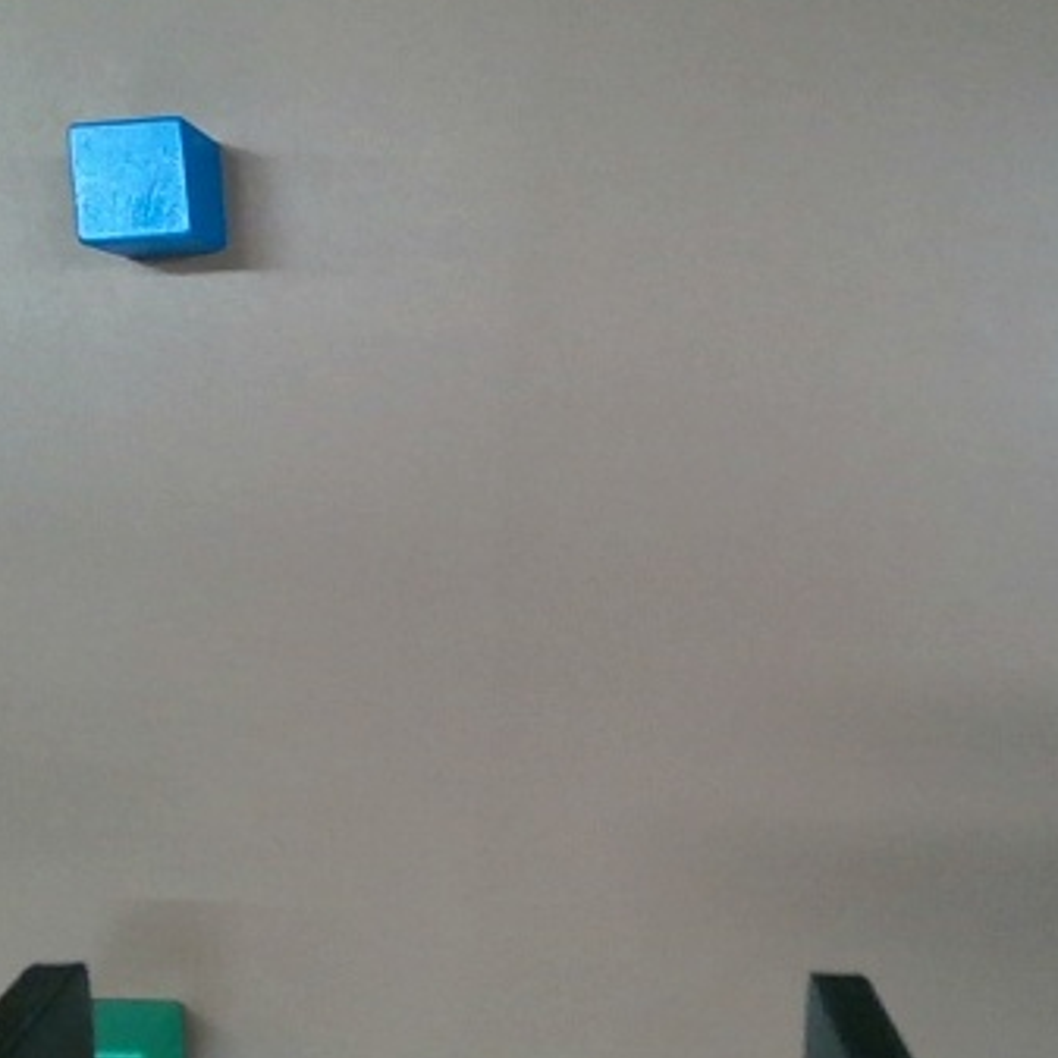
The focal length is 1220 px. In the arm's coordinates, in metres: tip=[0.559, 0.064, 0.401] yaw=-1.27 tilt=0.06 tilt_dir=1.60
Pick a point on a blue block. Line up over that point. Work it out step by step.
Blue block: at (145, 171)
Spot straight below the gripper: (558, 601)
Offset right in the picture ≈ -0.167 m
Offset up in the picture ≈ 0.188 m
Picture right, in the arm's axes = (cos(yaw), sin(yaw)) = (cos(-1.27), sin(-1.27)) = (0.296, -0.955)
Picture up, in the arm's axes = (-sin(yaw), cos(yaw)) = (0.955, 0.296)
Move = offset right × picture right + offset up × picture up = -0.167 × (0.296, -0.955) + 0.188 × (0.955, 0.296) = (0.130, 0.215) m
New position = tip + move = (0.559, 0.064) + (0.130, 0.215) = (0.689, 0.279) m
Length of the move = √(0.130² + 0.215²) = 0.251 m
Already lined up (within 0.02 m)? 0.251 ≥ 0.02, so no
